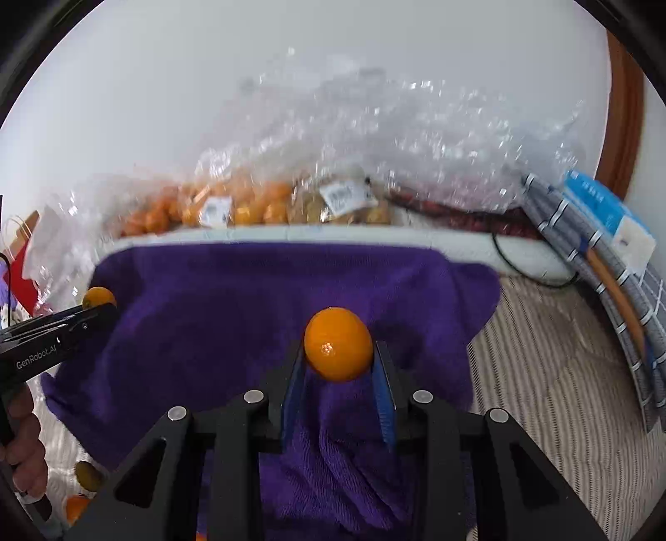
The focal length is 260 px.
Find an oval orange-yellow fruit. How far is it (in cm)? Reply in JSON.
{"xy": [336, 342], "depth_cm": 10.6}
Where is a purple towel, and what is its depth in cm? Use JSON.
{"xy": [209, 316], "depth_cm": 19.6}
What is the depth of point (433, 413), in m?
0.068
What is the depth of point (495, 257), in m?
0.191
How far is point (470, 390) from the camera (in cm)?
11.3
